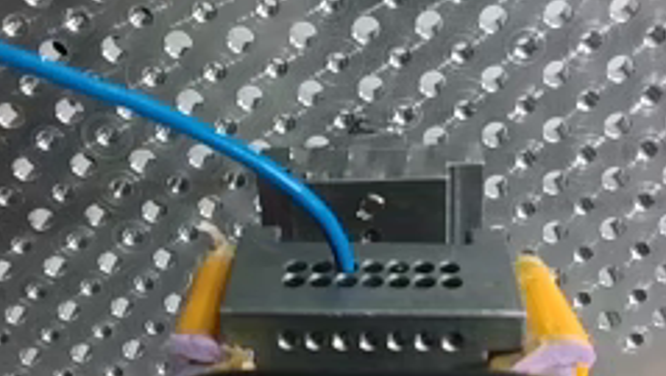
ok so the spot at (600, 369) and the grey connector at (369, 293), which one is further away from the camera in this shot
the spot at (600, 369)

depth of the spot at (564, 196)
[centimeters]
28.8 centimeters

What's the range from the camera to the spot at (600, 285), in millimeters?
305 millimeters

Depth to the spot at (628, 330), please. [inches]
12.3 inches

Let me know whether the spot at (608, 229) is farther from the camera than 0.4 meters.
no

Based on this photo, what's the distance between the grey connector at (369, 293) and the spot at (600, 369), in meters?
0.220 meters

